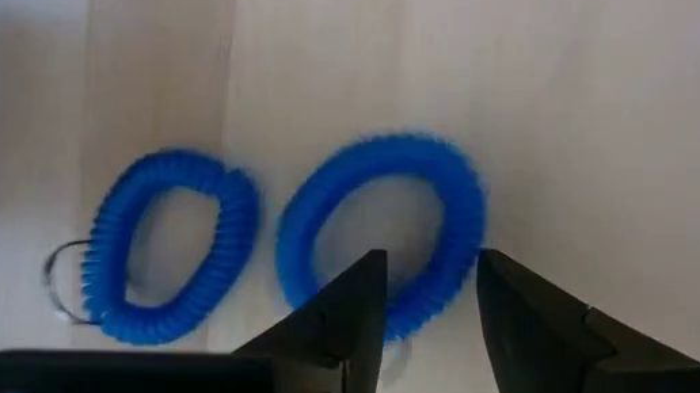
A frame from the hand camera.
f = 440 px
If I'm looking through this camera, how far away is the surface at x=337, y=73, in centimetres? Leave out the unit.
11.8
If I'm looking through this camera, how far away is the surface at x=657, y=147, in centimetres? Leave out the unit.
9.8
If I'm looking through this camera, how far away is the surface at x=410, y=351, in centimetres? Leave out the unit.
11.6
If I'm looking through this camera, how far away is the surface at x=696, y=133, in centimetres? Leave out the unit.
9.6
